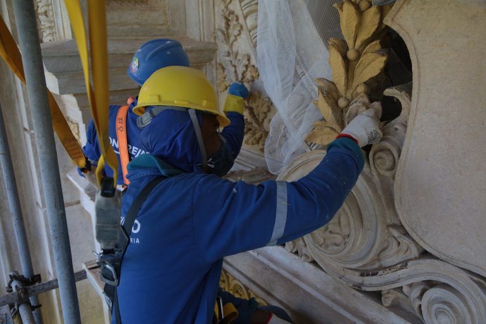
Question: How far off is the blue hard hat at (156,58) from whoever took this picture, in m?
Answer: Approximately 2.02 m

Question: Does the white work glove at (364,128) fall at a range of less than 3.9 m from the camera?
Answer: Yep

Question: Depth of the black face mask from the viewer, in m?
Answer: Approximately 1.95 m

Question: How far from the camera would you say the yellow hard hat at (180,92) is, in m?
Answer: Approximately 1.60 m

